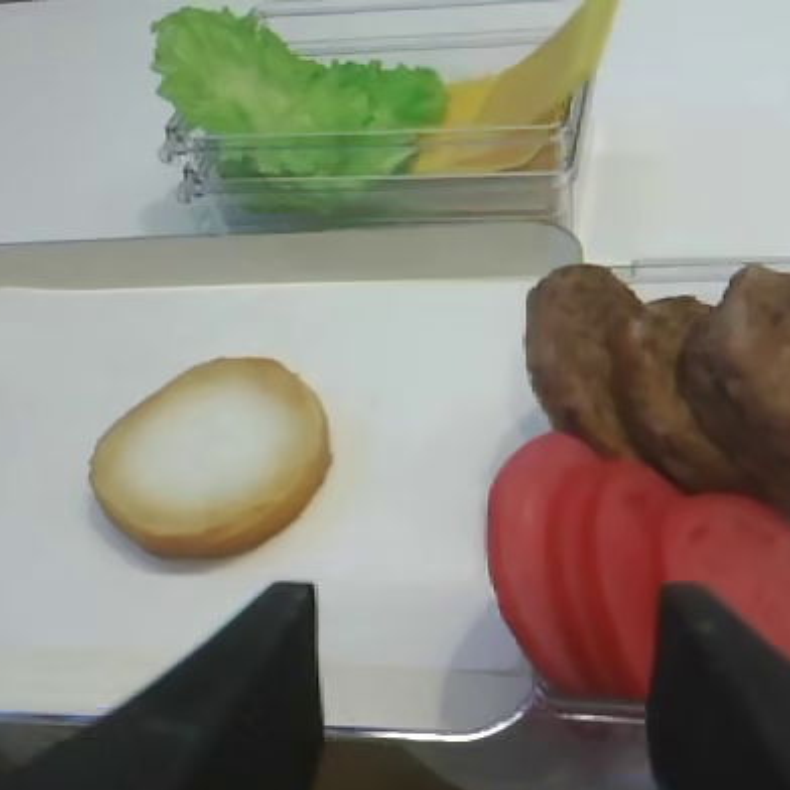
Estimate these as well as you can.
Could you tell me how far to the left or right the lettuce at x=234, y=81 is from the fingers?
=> left: 12.4 centimetres
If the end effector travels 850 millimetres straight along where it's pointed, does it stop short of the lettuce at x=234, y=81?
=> no
